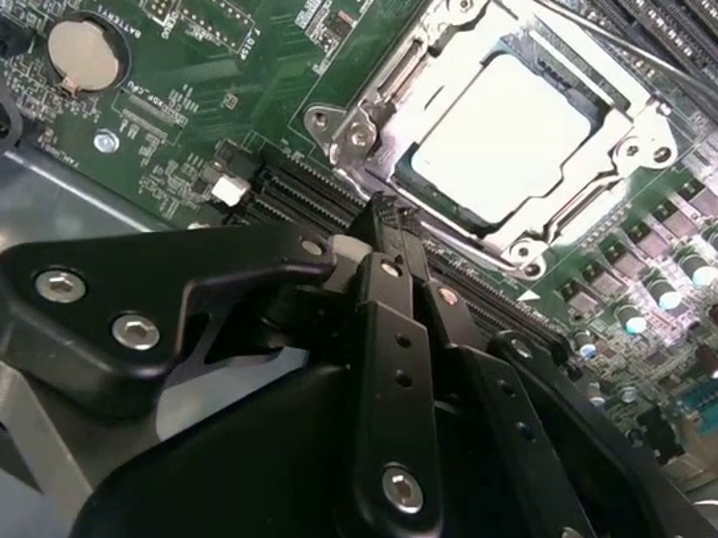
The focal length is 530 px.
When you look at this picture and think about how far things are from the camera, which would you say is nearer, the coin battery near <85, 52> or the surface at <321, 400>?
surface at <321, 400>
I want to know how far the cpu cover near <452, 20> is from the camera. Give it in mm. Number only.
140
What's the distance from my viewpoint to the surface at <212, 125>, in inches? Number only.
6
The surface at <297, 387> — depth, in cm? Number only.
8
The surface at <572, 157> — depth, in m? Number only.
0.16
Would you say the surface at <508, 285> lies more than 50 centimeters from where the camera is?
Nope.
